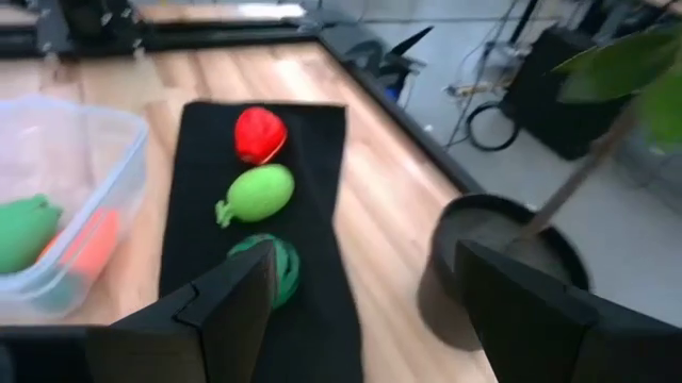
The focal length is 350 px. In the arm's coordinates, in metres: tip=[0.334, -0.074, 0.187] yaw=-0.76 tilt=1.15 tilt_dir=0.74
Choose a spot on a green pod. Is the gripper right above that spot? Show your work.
Green pod: pixel (261, 189)
Going straight down, the gripper lands: below the picture
Offset right in the picture ≈ -0.061 m
Offset up in the picture ≈ 0.176 m
Picture right, in the arm's axes = (cos(yaw), sin(yaw)) = (cos(-0.76), sin(-0.76)) = (0.725, -0.689)
Picture up, in the arm's axes = (-sin(yaw), cos(yaw)) = (0.689, 0.725)
Move = offset right × picture right + offset up × picture up = -0.061 × (0.725, -0.689) + 0.176 × (0.689, 0.725) = (0.077, 0.170) m
New position = tip + move = (0.334, -0.074) + (0.077, 0.170) = (0.411, 0.096) m
Length of the move = √(0.077² + 0.170²) = 0.187 m
Lined up (within 0.02 m)? 0.187 ≥ 0.02, so no
